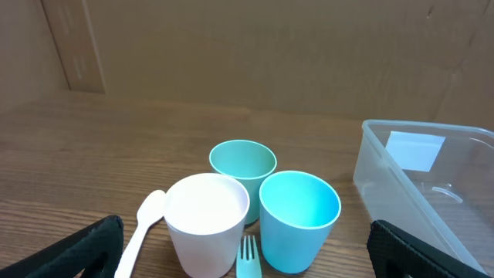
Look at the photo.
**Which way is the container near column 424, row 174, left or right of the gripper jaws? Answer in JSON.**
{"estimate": "right"}

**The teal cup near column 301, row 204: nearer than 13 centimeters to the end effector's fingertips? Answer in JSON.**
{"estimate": false}

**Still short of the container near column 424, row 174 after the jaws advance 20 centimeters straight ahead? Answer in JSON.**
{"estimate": true}

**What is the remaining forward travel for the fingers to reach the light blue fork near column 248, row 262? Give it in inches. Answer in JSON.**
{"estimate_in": 4.1}

